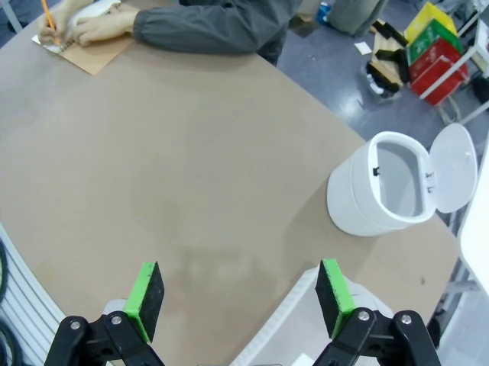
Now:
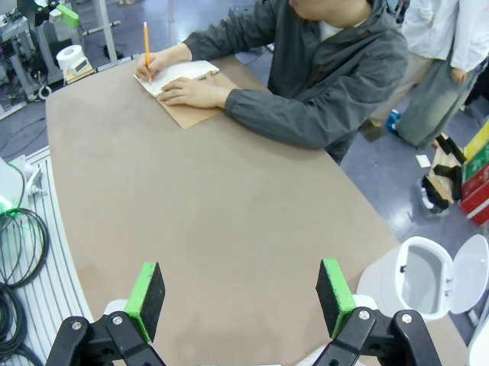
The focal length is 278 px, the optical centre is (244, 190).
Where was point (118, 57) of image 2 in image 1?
[23, 27]
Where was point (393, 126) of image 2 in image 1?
[325, 18]
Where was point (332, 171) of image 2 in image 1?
[271, 75]
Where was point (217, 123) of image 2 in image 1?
[130, 55]
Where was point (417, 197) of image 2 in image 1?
[364, 84]
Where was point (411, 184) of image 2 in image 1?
[355, 72]
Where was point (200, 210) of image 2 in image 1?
[134, 157]
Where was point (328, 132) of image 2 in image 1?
[255, 32]
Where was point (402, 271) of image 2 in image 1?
[375, 173]
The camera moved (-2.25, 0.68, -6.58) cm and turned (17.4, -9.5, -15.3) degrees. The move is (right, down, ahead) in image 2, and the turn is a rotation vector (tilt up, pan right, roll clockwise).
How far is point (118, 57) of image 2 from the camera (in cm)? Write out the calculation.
Same point in image 1: (23, 27)
Lens distortion: too large to triangulate
Depth by eye ≈ 218.0 cm
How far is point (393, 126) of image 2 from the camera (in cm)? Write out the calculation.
Same point in image 1: (325, 18)
Lens distortion: too large to triangulate
Depth by eye ≈ 198.0 cm
